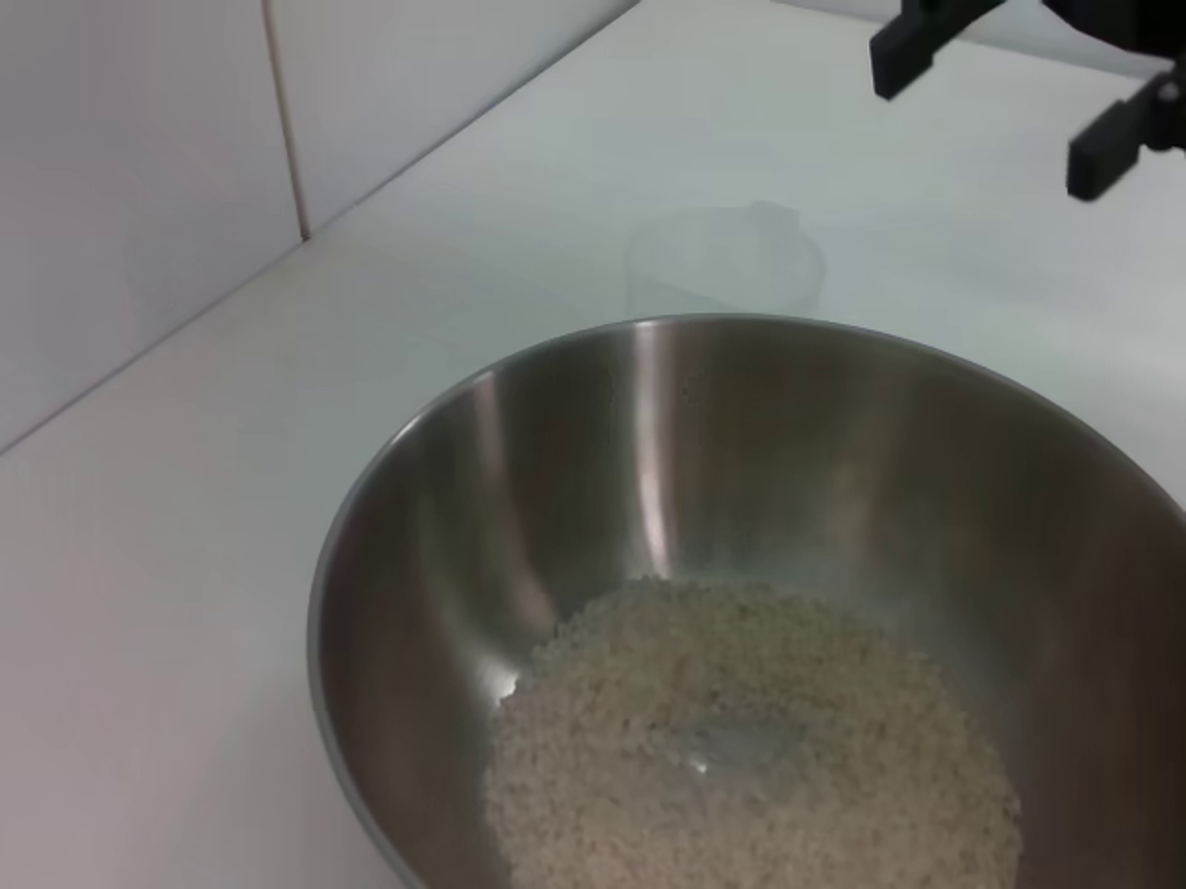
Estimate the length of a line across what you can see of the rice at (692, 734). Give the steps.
True size ≈ 14.3 cm
Endpoints: (493, 734), (983, 734)
Size in pixels = 983 - 493 = 490 px
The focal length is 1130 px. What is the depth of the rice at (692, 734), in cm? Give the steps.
Distance from the camera = focal length · true size / size in pixels = 1130 · 14.3 / 490 = 33.0 cm
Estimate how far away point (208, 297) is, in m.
0.498
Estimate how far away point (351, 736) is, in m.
0.262
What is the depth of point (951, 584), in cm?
35.1
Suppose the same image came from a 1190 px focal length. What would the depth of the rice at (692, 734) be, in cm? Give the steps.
Distance from the camera = focal length · true size / size in pixels = 1190 · 14.3 / 490 = 34.7 cm
